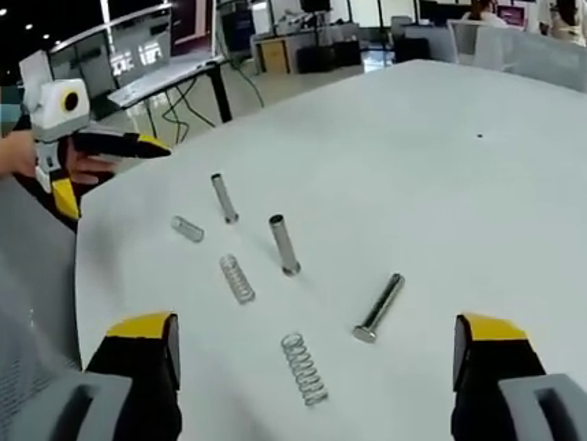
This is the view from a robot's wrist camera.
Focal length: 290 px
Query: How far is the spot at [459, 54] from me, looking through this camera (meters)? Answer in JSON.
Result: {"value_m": 1.91}
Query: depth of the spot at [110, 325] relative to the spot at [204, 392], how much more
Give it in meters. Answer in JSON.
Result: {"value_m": 0.06}
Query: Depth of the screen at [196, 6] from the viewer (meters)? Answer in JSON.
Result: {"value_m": 0.55}
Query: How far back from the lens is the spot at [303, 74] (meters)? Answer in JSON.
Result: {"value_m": 4.45}
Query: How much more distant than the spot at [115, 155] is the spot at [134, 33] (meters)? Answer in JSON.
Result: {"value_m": 3.49}
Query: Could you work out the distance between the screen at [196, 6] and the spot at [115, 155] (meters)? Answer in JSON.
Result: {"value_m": 0.51}
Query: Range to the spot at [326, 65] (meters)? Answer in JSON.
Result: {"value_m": 4.45}
